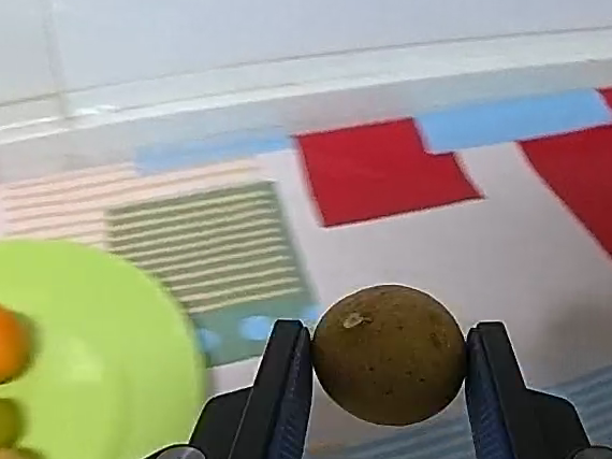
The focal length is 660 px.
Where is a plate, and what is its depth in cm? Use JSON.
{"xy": [112, 390], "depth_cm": 27.2}
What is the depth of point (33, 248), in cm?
32.8
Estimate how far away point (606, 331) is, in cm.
32.7
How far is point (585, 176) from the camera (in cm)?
43.9
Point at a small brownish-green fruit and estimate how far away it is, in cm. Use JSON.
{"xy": [385, 352], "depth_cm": 11.5}
